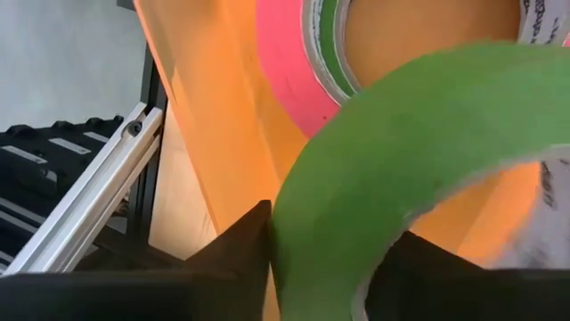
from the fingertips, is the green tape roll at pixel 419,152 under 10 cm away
Yes

